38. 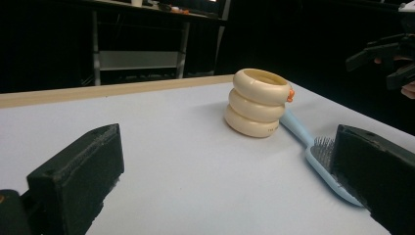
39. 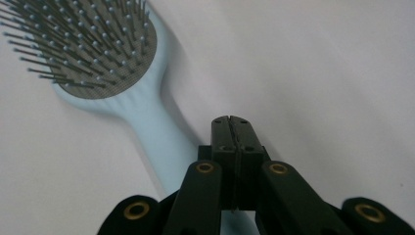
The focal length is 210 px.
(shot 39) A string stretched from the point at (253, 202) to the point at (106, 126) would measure 96 mm.
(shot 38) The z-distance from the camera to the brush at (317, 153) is 337 mm.
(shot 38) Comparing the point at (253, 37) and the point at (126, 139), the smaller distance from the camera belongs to the point at (126, 139).
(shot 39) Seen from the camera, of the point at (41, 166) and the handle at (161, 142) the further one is the point at (41, 166).
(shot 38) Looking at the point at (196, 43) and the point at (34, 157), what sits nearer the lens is the point at (34, 157).
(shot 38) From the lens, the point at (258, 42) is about 1615 mm away.
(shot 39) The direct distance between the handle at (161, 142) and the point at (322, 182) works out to 90 mm.
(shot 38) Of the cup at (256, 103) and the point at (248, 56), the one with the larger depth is the point at (248, 56).
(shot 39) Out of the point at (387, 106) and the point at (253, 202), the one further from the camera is the point at (387, 106).
